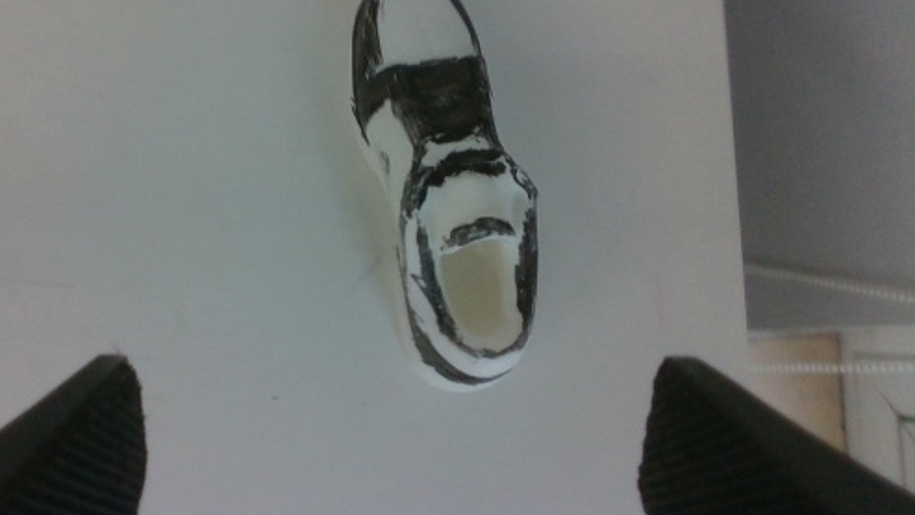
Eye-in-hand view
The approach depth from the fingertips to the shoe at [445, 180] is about 16 centimetres.
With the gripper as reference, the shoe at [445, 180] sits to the right.
